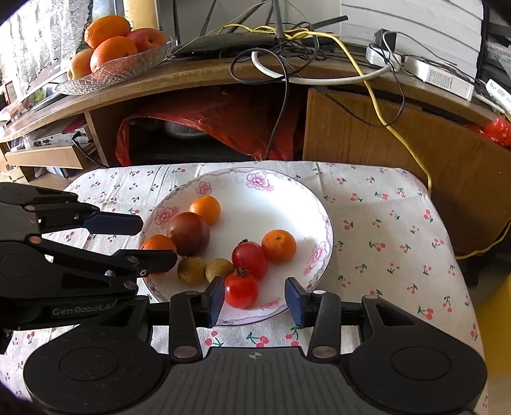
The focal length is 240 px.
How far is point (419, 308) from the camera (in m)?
0.17
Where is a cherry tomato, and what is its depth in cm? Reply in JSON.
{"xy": [242, 289], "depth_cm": 17.3}
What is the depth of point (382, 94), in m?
0.24
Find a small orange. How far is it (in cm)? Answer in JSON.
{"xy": [279, 244], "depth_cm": 20.3}
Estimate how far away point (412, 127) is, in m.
0.24
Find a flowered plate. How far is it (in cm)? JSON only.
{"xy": [258, 200], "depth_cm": 26.8}
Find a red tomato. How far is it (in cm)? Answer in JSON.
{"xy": [249, 257], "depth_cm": 19.3}
